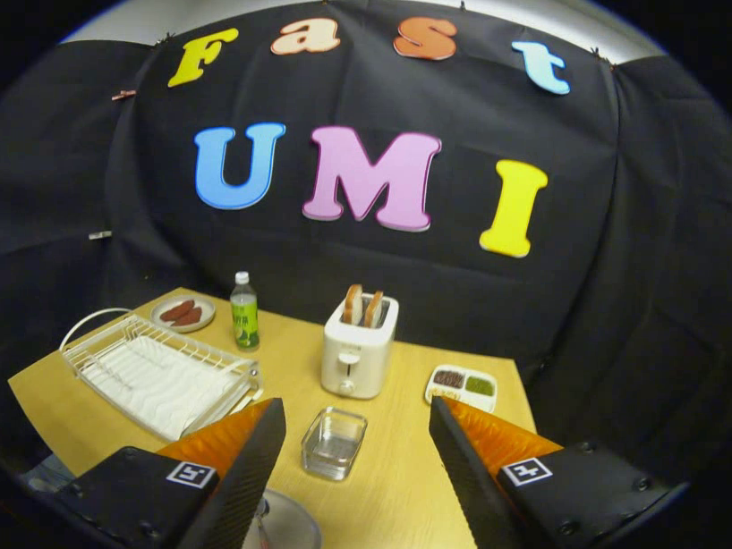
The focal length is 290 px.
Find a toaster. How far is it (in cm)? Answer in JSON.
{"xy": [356, 345], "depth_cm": 48.6}
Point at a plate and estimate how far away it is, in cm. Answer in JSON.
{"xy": [177, 300], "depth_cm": 79.9}
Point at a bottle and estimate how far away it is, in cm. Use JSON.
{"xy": [244, 300], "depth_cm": 60.2}
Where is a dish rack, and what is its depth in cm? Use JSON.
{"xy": [177, 383], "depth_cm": 46.6}
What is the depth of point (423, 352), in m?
0.709
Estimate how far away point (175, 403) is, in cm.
41.3
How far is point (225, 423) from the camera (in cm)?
10.5
